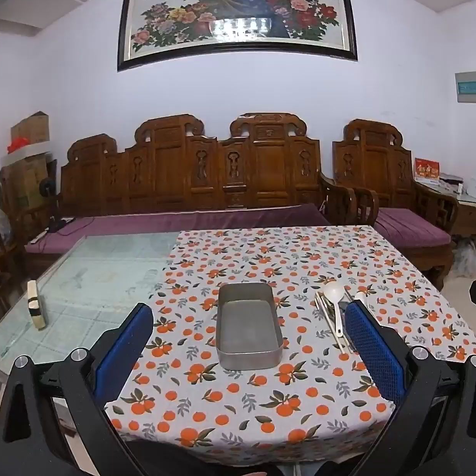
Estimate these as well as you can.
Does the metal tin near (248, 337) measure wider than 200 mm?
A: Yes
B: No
B
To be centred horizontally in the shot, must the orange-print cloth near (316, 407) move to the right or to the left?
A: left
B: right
A
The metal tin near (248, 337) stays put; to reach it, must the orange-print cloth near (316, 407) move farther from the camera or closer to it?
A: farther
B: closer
A
